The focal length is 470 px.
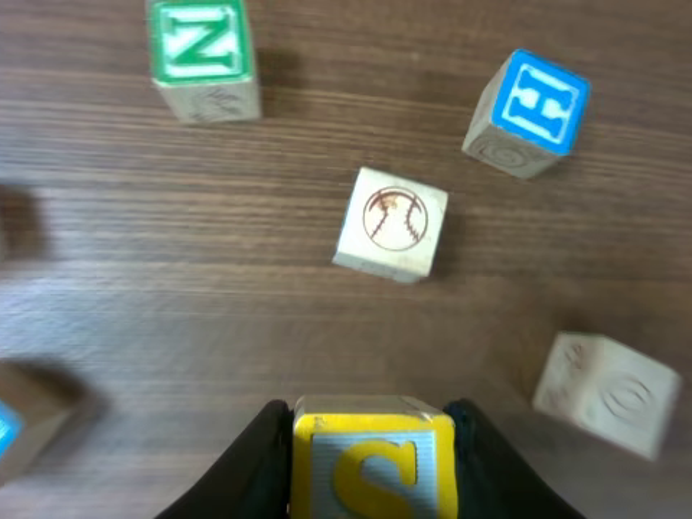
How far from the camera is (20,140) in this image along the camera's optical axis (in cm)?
17.8

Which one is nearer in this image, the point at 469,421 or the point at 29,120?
the point at 469,421

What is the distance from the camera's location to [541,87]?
6.12 inches

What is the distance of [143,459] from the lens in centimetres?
16.5

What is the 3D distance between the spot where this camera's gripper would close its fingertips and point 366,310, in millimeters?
81

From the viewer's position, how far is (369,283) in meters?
0.18

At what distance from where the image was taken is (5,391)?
0.15 metres

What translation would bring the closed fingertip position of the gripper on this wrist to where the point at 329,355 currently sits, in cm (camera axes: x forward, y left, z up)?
(7.8, 1.1, -0.1)

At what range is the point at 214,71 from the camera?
0.15 meters

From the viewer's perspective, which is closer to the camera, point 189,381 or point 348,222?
point 348,222

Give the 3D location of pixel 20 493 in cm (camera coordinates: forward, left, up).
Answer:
(16.2, 10.8, -7.8)

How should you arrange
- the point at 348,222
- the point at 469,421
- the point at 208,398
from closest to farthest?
the point at 469,421 → the point at 348,222 → the point at 208,398

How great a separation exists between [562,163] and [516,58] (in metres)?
0.05

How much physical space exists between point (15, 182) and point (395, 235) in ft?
0.46

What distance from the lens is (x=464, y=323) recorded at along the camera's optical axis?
0.580 ft

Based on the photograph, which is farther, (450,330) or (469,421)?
(450,330)

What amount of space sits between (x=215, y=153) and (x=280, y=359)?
8.0 cm

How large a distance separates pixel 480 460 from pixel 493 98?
0.13m

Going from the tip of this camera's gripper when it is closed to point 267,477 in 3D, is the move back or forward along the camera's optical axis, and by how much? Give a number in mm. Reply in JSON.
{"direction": "back", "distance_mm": 21}

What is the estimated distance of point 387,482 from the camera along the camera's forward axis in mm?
79

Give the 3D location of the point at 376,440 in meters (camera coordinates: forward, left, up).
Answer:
(0.080, -0.005, -0.031)

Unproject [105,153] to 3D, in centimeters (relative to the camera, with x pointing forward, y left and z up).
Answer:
(17.9, 8.9, 3.9)

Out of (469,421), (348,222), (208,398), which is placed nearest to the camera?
(469,421)

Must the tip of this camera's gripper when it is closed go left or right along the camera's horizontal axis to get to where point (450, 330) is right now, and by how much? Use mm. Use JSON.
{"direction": "right", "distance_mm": 35}

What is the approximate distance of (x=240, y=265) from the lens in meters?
0.17

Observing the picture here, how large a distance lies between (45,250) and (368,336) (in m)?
0.12

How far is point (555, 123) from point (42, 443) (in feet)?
0.67
